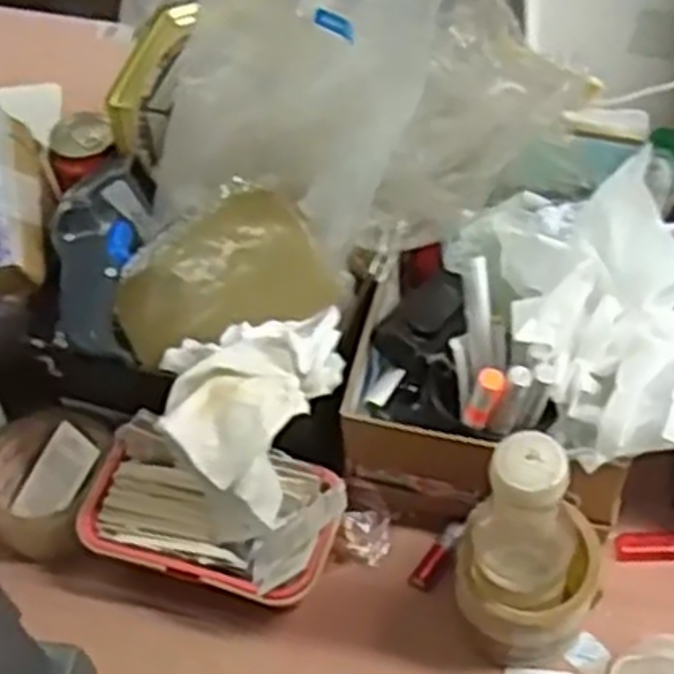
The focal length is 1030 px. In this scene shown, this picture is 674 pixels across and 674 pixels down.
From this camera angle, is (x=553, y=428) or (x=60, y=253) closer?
(x=553, y=428)

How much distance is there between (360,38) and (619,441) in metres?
0.295

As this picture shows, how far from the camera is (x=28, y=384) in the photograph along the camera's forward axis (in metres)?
0.764

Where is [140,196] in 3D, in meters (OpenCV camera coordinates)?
(-0.136, -0.097, 0.732)

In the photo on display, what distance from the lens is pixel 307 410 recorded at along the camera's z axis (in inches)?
25.52

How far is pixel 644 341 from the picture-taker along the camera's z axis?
614 mm

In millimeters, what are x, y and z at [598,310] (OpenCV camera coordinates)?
(163, -17, 633)

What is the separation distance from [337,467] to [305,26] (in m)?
0.285

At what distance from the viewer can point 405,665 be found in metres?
0.685

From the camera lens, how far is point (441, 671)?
67.9 centimetres

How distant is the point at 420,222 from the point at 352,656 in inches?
12.05

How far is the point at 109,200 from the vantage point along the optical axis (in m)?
0.718

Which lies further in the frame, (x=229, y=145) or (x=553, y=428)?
(x=229, y=145)

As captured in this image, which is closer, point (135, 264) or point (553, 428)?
point (553, 428)

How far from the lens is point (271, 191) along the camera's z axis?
71.1 centimetres

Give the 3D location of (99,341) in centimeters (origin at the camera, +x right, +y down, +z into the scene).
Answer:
(-14.9, 0.3, 65.9)

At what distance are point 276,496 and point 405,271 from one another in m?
0.224

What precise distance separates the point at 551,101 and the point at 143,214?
291mm

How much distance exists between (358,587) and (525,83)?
350 millimetres

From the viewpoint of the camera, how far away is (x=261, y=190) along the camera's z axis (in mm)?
713

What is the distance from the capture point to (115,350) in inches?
26.12
